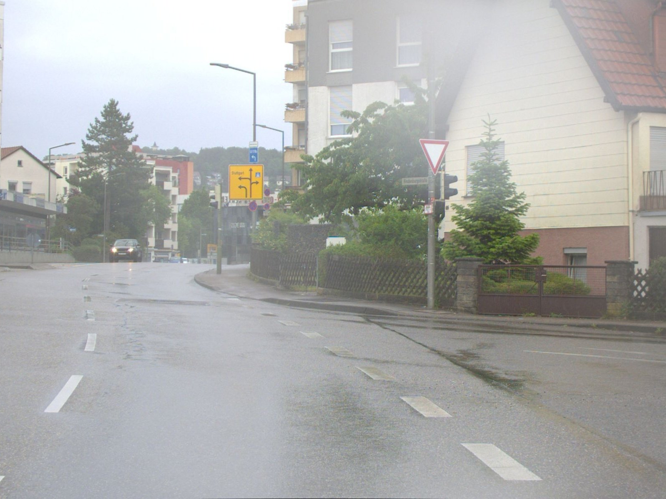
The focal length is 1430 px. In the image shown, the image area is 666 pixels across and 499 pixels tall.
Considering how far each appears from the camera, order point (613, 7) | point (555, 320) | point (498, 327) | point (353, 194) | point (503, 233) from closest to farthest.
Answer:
1. point (498, 327)
2. point (555, 320)
3. point (503, 233)
4. point (613, 7)
5. point (353, 194)

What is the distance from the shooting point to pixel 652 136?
30.6 m

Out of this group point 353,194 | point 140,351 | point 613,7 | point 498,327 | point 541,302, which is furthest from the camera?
point 353,194

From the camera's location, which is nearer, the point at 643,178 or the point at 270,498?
the point at 270,498

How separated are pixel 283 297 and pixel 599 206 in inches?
293

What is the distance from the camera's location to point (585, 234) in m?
32.2

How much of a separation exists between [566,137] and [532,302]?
5.98 meters

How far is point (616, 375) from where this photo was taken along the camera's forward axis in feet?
52.3

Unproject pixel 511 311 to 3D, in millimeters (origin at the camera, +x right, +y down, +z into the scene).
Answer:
(3567, 1233, 28587)

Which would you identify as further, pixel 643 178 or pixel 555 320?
pixel 643 178

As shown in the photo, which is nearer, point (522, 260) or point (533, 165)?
point (522, 260)

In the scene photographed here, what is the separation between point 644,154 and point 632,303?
5.07m

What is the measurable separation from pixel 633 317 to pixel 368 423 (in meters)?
16.0

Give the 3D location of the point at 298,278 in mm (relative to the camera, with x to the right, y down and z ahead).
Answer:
(-925, 766, 37751)

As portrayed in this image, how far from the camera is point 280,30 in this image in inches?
2358

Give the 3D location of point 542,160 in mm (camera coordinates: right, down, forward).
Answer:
(4936, -2077, 33679)

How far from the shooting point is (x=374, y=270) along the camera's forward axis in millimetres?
32282

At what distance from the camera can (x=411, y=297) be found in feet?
101

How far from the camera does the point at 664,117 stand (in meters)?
30.7

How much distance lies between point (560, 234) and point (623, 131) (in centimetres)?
313

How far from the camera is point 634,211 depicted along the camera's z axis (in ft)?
101

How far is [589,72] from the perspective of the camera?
105 feet

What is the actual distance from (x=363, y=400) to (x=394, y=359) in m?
4.37
